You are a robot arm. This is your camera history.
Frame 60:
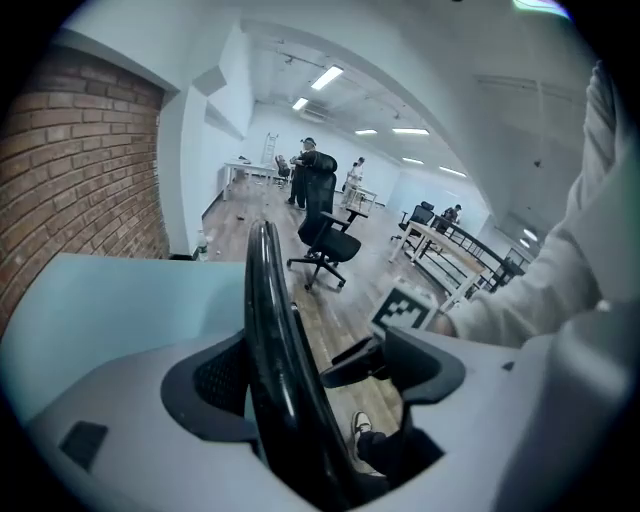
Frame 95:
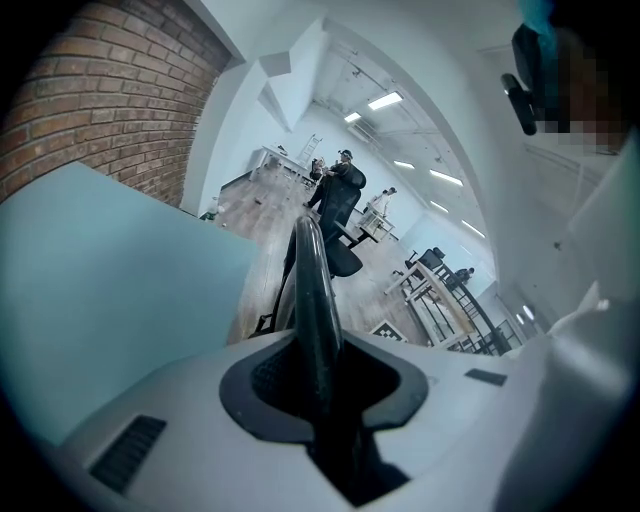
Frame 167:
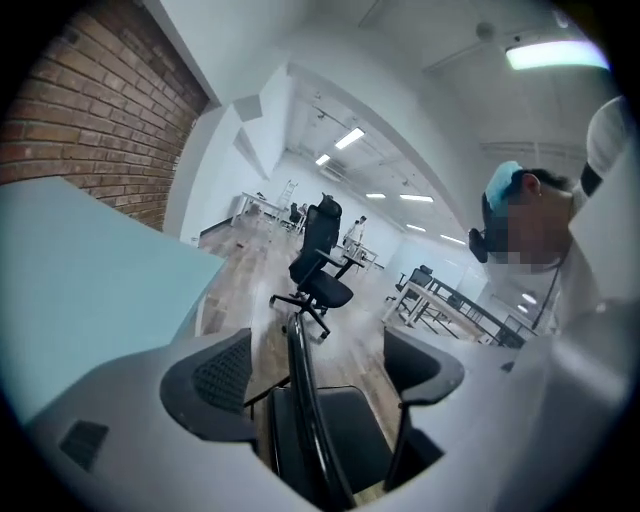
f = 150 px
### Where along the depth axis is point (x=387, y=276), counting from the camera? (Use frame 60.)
2.10 meters.

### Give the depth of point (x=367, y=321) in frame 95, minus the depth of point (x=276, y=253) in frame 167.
-1.16 meters.

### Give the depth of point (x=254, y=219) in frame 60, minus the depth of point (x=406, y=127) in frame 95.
-0.87 meters.

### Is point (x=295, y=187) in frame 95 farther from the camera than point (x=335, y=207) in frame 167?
Yes.

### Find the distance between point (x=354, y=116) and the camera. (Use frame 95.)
3.67 meters.

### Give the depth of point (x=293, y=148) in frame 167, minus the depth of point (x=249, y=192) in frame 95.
2.60 meters.

